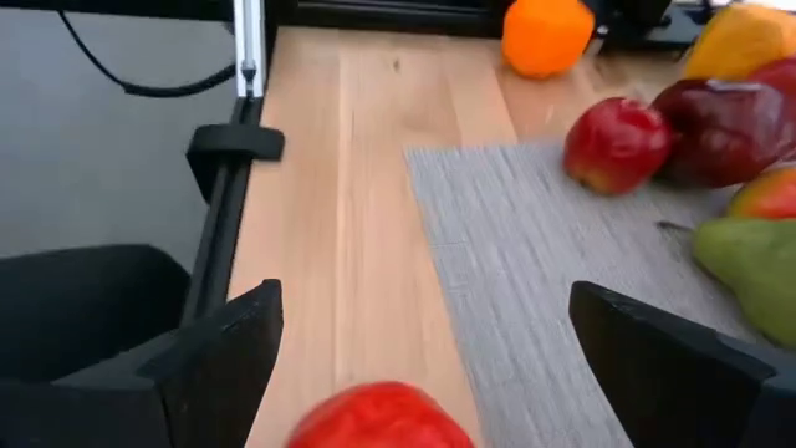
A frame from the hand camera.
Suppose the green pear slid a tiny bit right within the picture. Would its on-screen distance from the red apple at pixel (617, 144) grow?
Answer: yes
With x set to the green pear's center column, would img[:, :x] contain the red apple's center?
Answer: yes
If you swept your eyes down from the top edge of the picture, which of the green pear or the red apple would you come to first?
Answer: the red apple
